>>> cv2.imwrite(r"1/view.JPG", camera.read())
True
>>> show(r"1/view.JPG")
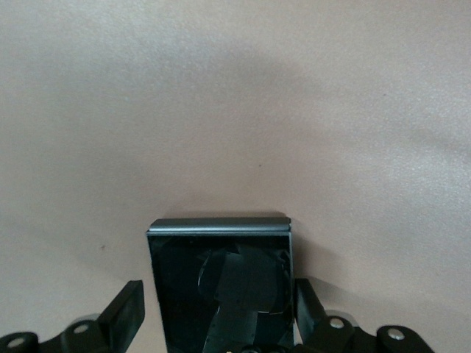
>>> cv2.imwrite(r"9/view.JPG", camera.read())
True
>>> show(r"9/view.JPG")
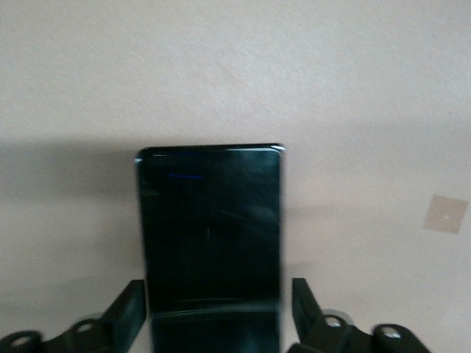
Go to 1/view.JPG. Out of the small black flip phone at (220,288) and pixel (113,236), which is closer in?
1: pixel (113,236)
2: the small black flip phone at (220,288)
2: the small black flip phone at (220,288)
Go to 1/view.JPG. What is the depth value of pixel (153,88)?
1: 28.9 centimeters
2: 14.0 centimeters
2: 14.0 centimeters
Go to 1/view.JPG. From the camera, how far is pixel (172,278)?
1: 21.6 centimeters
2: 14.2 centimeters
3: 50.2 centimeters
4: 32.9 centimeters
2: 14.2 centimeters
